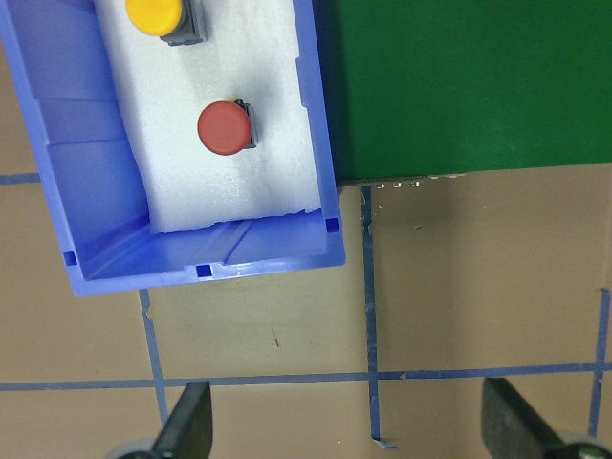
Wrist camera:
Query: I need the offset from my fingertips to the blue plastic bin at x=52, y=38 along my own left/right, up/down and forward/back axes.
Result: left by 19.7 cm, up by 17.7 cm, forward by 17.5 cm
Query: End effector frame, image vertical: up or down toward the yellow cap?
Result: up
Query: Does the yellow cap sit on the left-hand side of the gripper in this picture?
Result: yes
